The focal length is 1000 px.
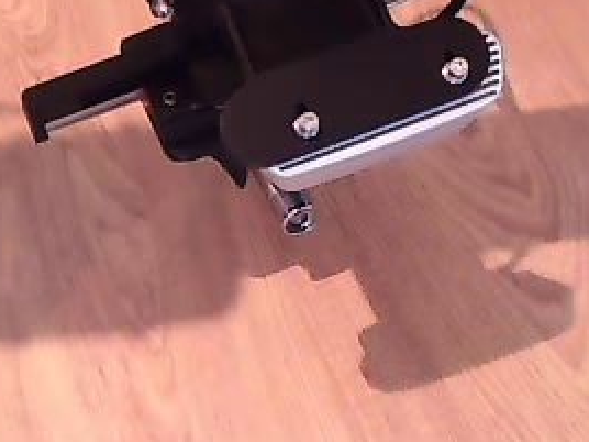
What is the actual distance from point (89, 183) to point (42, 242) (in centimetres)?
3.7

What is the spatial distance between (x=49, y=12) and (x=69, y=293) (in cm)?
16.6

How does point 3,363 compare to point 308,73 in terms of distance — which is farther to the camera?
point 3,363

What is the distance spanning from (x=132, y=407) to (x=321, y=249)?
10.8 cm

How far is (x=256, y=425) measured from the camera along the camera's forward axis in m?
0.398

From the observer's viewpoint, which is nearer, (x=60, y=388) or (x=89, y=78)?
(x=89, y=78)

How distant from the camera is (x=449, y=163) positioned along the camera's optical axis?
1.520 feet

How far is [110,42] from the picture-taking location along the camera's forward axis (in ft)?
1.657

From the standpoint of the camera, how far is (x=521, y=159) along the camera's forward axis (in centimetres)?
46.4

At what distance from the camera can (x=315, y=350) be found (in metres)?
0.415

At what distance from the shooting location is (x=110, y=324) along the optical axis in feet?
1.387

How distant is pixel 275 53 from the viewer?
288 mm

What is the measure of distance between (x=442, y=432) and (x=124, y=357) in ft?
0.440

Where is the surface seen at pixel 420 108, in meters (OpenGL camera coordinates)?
(0.032, 0.029, -0.268)

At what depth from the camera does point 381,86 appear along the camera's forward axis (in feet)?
0.881

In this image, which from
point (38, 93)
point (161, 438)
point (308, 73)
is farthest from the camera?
point (161, 438)

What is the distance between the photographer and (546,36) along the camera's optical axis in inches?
19.73

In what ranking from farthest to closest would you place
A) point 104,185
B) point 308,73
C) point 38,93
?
point 104,185
point 38,93
point 308,73

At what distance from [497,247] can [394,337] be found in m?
0.062

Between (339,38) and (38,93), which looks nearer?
(339,38)

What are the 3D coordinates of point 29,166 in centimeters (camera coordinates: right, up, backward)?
(-12.5, 2.6, -46.7)

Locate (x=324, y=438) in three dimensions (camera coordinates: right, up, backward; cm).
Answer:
(1.2, -8.7, -39.5)

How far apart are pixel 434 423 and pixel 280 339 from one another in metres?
0.071
